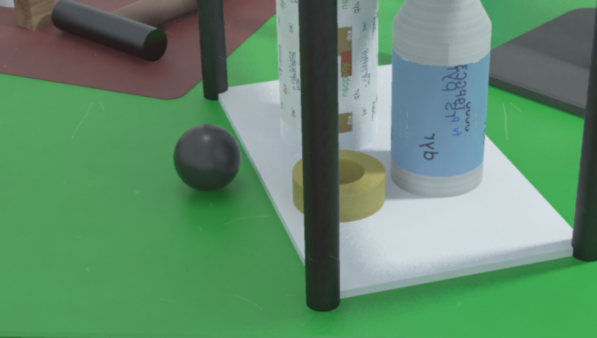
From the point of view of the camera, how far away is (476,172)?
0.728 m

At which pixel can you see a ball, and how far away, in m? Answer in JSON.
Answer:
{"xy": [207, 158], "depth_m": 0.721}

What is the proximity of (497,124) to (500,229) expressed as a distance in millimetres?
146

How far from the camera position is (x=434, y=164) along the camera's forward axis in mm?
713

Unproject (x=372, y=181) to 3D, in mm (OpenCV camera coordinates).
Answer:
(44, 7, 706)

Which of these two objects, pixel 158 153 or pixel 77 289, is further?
pixel 158 153

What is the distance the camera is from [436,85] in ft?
2.257

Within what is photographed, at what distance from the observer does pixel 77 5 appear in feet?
3.173

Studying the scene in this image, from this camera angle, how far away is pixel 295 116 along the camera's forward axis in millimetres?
773

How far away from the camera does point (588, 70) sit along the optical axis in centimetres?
87.2

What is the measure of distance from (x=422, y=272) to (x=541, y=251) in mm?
73

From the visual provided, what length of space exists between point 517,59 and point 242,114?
21.9cm

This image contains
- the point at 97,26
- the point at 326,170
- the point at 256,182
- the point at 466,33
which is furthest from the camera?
the point at 97,26

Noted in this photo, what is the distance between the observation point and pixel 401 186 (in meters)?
0.734

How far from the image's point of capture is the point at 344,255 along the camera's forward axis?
671mm

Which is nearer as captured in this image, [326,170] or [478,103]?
[326,170]

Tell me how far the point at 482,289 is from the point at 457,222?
0.063m

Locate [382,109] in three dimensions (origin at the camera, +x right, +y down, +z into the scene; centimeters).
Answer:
(6.0, -4.2, 83.4)
